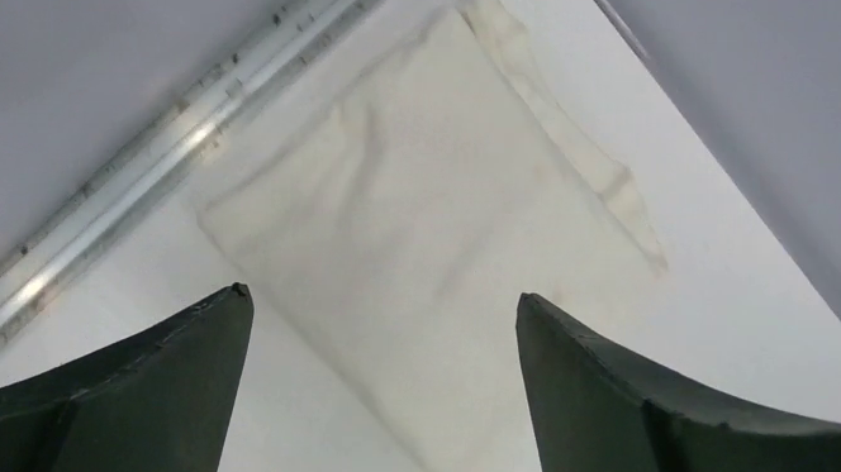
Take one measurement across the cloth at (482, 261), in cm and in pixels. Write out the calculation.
Actual size ≈ 25.7 cm
Edge pixels: (343, 378), (607, 157)
Apparent size = √((607 - 343)² + (378 - 157)²) = 344 px
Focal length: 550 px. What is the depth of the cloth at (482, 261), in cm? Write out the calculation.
Depth = focal length · actual size / apparent size = 550 · 25.7 / 344 = 41.1 cm
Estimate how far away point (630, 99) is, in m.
0.42
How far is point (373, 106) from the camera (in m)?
0.38
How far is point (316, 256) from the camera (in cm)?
37.4
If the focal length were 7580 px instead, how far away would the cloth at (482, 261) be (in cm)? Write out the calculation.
Depth = focal length · actual size / apparent size = 7580 · 25.7 / 344 = 566.3 cm
